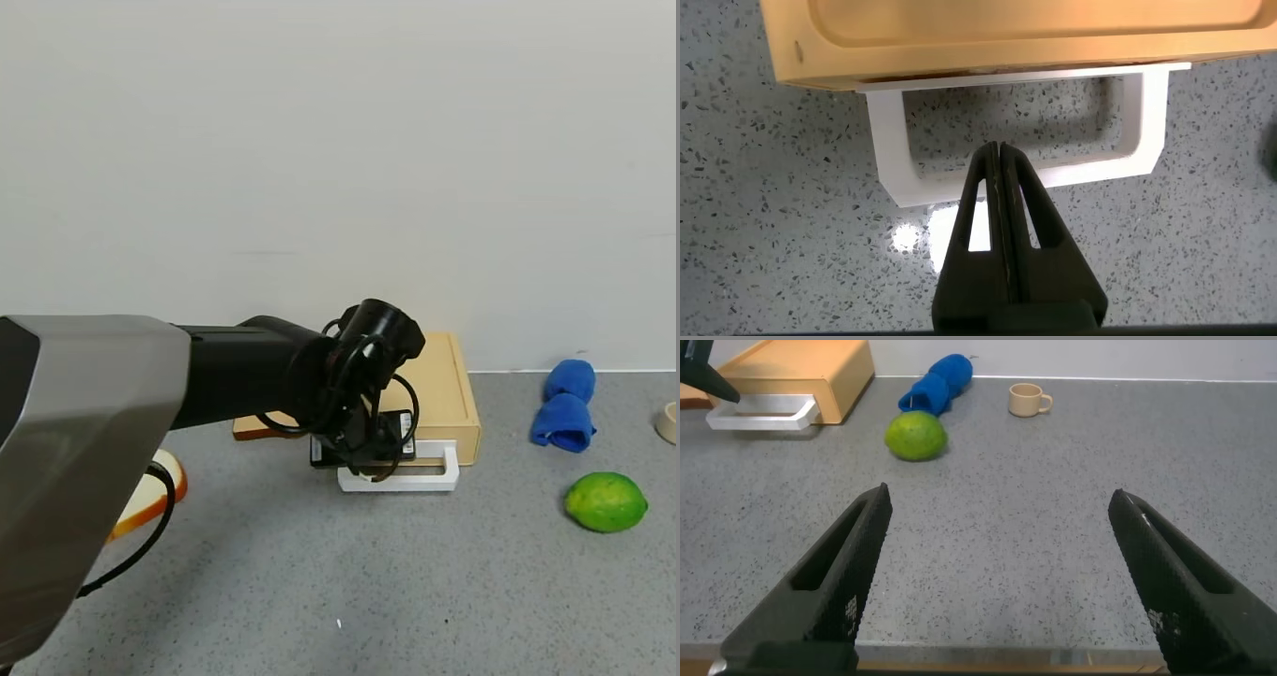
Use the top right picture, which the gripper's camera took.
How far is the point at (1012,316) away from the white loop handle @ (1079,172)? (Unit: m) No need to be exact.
about 0.11 m

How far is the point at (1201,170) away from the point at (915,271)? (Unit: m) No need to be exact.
about 0.21 m

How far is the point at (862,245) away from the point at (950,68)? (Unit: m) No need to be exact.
about 0.13 m

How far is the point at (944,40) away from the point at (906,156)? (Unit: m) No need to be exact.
about 0.06 m

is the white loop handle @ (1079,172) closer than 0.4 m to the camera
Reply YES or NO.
YES

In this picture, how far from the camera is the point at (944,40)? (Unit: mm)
about 95 mm

